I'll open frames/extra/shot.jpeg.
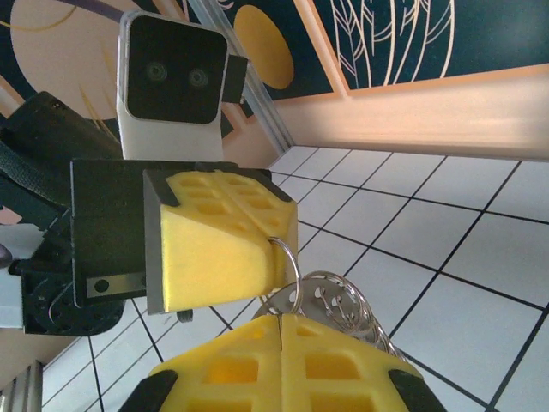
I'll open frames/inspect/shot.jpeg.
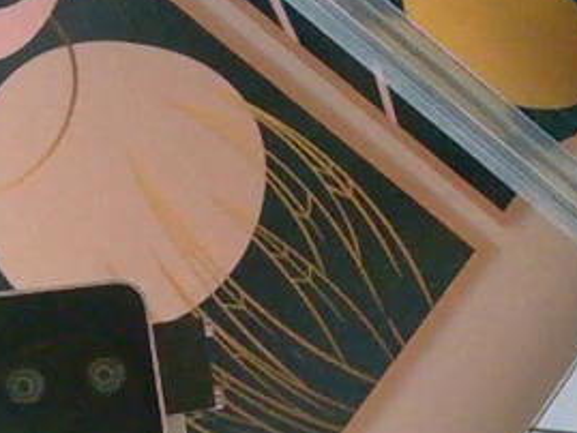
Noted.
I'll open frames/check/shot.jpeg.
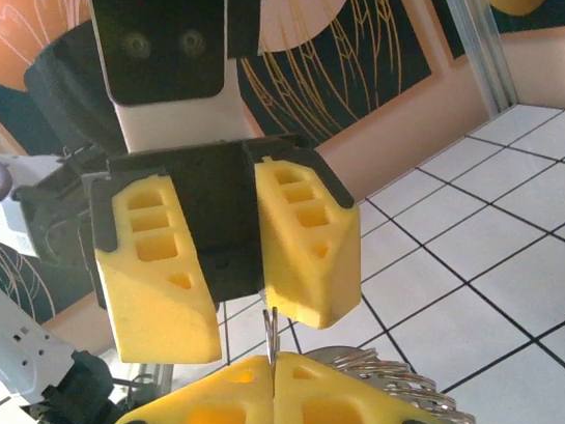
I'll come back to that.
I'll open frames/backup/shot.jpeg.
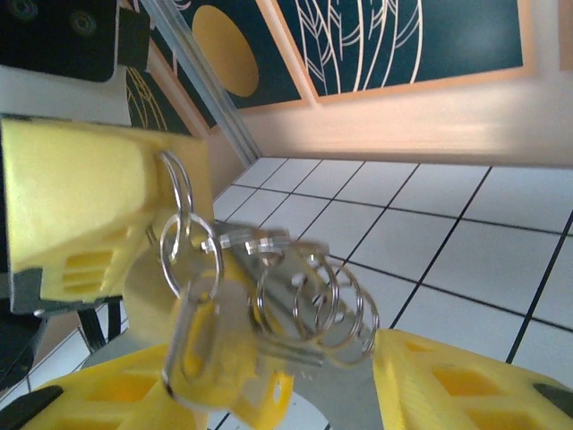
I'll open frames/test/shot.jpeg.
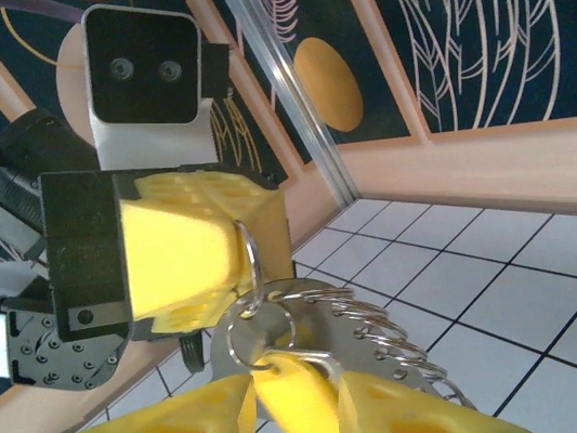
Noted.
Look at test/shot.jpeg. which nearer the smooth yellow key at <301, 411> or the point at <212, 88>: smooth yellow key at <301, 411>
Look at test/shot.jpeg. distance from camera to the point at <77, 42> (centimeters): 68.6
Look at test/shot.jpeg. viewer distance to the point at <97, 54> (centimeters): 15.7
